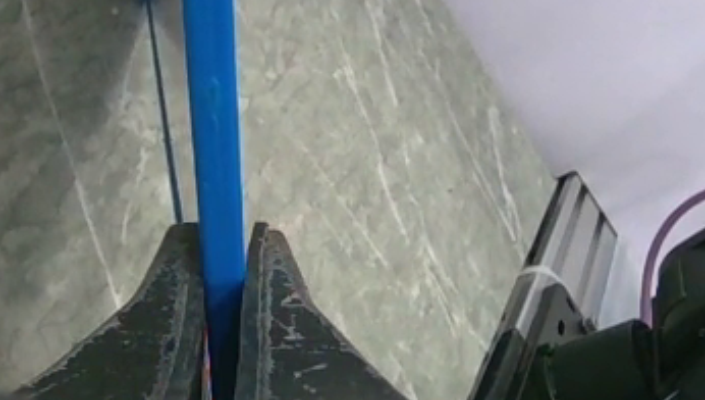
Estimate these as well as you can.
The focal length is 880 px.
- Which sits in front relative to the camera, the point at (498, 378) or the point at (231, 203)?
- the point at (231, 203)
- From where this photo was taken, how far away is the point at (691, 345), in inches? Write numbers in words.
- eighteen inches
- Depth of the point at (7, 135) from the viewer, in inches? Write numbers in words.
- eleven inches
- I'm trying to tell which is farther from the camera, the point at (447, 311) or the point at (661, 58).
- the point at (661, 58)
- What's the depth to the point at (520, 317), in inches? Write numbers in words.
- twenty-two inches
